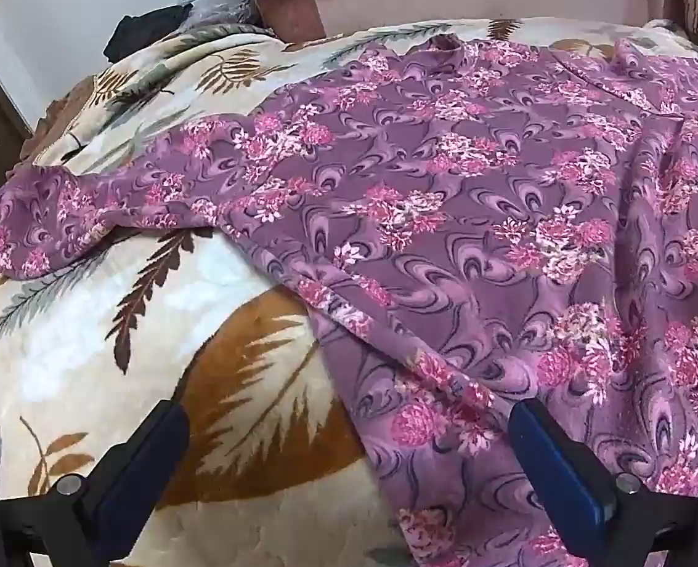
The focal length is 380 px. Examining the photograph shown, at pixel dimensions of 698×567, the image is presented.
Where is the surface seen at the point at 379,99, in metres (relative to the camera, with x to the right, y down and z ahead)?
(0.029, -0.173, 0.328)

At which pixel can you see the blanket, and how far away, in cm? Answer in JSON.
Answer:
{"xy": [78, 333], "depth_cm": 22.7}

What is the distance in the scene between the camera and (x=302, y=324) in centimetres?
20.3

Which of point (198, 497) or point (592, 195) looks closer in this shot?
point (198, 497)

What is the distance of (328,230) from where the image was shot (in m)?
0.224

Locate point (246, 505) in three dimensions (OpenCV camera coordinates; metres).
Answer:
(-0.049, 0.104, 0.153)

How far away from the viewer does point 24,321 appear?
251 mm

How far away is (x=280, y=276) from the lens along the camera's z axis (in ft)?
0.664

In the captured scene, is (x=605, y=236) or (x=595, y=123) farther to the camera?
(x=595, y=123)

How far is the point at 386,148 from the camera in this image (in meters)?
0.287

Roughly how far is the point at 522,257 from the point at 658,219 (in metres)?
0.116

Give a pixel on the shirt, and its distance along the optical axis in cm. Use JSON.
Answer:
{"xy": [466, 235], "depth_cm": 22.2}

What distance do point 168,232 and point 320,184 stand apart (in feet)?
0.405

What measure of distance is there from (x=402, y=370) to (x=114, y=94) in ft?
2.225

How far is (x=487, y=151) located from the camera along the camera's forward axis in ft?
0.878

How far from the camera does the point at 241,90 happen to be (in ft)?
1.405

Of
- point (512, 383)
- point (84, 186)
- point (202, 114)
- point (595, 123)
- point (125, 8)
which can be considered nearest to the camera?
point (512, 383)

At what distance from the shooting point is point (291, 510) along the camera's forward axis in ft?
0.491

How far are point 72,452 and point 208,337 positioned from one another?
0.402 feet
